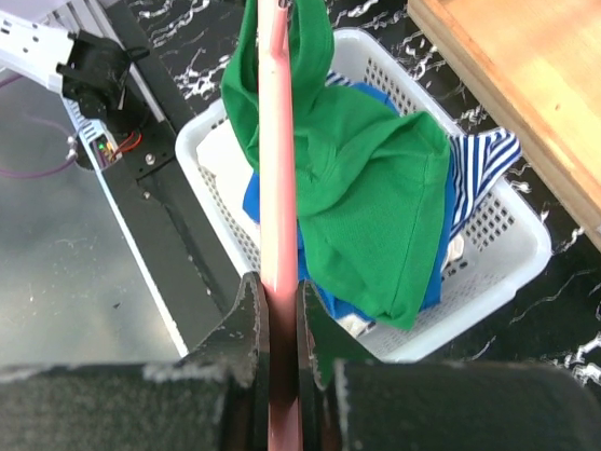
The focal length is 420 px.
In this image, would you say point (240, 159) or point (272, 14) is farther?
point (240, 159)

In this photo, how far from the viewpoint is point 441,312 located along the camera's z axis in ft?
1.364

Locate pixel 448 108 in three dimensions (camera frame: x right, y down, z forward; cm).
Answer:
(19.6, -15.5, 56.3)

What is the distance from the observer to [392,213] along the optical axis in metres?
0.372

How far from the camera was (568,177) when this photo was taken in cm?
46.6

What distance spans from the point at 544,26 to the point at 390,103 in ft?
0.930

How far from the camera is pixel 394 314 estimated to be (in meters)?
0.385

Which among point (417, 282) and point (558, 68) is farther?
point (558, 68)

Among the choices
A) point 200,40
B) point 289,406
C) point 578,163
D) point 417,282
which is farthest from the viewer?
point 200,40

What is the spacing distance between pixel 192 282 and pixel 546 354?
416 mm

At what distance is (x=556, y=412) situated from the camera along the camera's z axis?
32mm

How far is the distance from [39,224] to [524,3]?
2.490 ft

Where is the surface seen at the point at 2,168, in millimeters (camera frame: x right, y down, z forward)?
(-472, -90, 653)

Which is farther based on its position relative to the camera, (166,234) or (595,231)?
(166,234)

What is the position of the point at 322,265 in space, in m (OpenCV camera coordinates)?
(0.020, 0.037, 0.388)

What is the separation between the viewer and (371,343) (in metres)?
0.086

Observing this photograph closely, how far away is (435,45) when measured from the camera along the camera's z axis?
1.948ft

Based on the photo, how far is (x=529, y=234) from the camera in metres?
0.398

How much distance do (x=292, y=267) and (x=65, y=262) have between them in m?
0.561

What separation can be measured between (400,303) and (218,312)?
24.0 centimetres

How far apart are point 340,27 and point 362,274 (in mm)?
424

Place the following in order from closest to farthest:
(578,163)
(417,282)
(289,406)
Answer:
(289,406) < (417,282) < (578,163)

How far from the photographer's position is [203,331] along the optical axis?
0.516 metres
